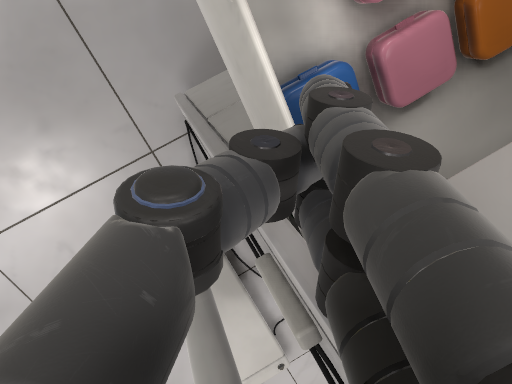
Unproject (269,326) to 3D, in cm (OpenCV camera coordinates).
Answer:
(4.3, 43.1, 122.0)

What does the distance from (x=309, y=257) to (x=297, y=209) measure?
3.72 inches

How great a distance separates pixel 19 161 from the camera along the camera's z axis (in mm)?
807

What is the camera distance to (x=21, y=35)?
72.3 cm

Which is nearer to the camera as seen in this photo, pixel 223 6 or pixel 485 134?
pixel 223 6

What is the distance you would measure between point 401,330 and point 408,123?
0.397 metres

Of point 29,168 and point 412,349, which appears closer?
point 412,349

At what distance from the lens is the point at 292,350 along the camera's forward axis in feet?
4.255

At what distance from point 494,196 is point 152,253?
20.8 centimetres

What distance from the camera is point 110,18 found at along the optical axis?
0.756 meters

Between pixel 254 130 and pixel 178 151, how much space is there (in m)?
0.796

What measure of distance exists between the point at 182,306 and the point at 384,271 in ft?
0.129

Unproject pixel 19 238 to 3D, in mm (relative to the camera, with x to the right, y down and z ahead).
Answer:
(-541, 106, 870)

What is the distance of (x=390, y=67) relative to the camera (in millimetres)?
352

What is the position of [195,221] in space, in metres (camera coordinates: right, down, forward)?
(-0.014, 0.007, 0.088)

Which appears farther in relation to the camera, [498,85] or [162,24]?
[162,24]

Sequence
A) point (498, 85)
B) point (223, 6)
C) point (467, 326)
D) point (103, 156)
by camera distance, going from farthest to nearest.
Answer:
point (103, 156) > point (498, 85) > point (223, 6) > point (467, 326)

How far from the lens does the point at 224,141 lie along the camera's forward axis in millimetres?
471

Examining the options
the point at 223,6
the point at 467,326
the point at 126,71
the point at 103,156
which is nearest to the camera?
the point at 467,326

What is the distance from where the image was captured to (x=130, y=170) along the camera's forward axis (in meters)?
0.887

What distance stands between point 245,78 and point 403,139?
214 millimetres

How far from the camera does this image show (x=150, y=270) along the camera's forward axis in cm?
7.3

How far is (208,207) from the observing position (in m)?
0.091
